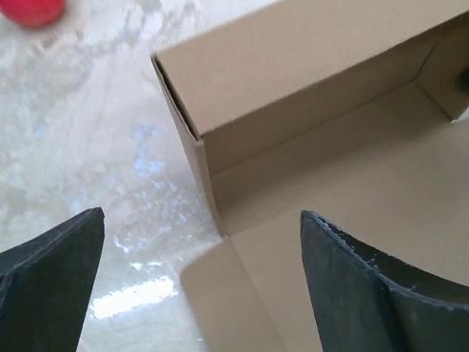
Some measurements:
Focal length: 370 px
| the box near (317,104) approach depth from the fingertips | 6 in |
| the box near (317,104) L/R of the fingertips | Right |
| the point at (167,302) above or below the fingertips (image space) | Below |
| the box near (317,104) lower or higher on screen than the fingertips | Higher |
